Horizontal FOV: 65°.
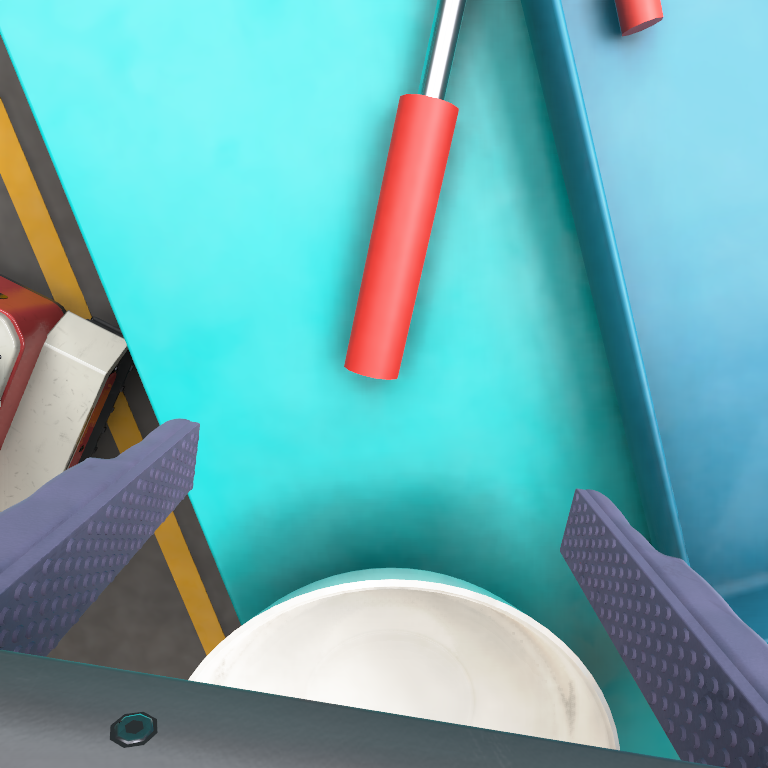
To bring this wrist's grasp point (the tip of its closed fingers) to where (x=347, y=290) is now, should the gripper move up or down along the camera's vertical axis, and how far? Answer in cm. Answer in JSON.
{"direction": "up", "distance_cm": 7.3}

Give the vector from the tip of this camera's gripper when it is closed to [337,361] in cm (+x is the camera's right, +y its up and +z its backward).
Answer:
(-1.9, 4.5, -4.1)

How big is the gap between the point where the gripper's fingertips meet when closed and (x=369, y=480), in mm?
54

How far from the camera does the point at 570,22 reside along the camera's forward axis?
216 millimetres

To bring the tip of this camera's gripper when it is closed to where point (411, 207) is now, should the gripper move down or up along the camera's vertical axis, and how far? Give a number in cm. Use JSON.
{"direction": "up", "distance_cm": 9.8}

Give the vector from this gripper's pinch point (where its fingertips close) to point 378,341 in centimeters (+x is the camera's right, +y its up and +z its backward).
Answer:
(-0.2, 5.1, -1.8)

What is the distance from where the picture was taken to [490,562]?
26.8cm

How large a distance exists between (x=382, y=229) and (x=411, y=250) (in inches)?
0.51

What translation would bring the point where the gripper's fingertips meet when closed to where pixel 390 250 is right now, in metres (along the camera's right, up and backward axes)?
(0.003, 0.084, -0.010)

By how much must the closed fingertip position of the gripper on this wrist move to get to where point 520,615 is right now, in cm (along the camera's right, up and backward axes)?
(5.0, -4.8, -1.2)

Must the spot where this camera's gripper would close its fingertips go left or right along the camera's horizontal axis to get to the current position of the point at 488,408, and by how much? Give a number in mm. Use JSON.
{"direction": "right", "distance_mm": 44}

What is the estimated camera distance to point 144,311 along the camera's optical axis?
0.24m

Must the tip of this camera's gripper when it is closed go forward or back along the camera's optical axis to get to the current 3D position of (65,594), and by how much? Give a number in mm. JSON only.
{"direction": "back", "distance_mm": 83}

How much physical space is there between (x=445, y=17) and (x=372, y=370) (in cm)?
12.4

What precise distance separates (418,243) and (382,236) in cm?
1.3

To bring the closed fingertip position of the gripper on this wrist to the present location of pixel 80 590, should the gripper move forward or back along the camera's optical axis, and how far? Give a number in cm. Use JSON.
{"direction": "back", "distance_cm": 7.7}

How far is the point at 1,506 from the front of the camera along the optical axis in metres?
0.95

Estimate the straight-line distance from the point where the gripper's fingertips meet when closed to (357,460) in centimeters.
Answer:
5.3

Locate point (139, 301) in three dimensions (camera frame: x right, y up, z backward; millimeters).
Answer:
(-98, 33, -240)

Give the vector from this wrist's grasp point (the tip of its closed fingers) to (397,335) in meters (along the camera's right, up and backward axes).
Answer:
(0.005, 0.054, -0.019)
